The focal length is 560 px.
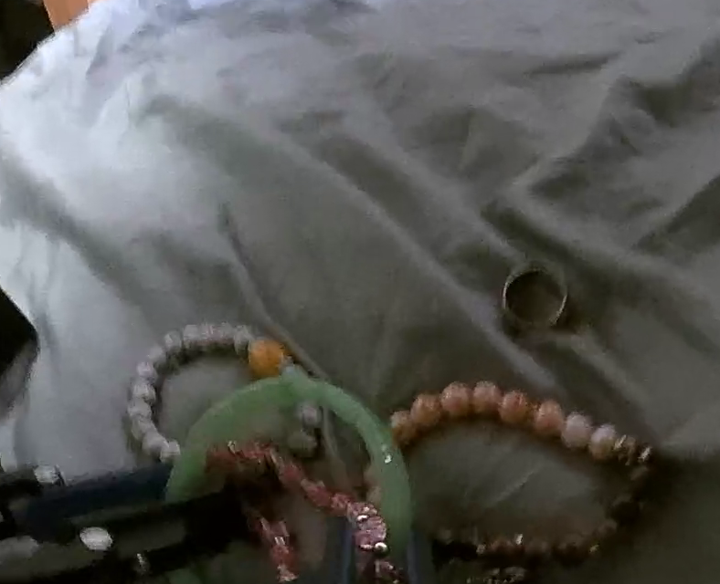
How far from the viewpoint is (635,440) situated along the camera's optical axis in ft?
0.384

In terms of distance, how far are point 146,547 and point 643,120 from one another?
0.720 ft

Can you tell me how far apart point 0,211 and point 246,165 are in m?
0.205

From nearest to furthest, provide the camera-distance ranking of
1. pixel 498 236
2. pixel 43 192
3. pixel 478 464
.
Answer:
pixel 478 464
pixel 498 236
pixel 43 192

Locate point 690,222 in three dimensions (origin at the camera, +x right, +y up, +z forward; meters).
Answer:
(0.107, 0.028, 0.163)

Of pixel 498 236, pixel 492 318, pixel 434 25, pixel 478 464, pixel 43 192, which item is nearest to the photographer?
pixel 478 464

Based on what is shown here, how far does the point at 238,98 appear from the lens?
28.7 centimetres

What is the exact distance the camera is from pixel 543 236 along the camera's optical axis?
0.546 feet

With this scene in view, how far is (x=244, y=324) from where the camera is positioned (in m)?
0.189

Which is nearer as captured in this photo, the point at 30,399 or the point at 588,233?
the point at 588,233

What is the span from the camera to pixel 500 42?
0.270m

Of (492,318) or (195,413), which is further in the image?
(195,413)

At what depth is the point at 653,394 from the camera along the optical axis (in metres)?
0.121

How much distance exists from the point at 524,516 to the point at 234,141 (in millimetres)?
200

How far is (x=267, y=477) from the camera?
15.0 cm

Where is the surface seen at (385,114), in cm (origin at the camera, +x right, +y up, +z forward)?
(1.1, 8.1, 24.8)

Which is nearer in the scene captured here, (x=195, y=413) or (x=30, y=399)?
(x=195, y=413)

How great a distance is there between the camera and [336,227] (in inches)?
7.49

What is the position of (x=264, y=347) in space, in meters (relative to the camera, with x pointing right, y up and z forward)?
(-0.030, -0.017, 0.177)

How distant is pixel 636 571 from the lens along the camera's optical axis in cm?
10.1

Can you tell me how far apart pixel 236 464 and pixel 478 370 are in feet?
0.233

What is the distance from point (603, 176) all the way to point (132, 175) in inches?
8.61

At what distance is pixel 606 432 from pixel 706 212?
0.094 metres
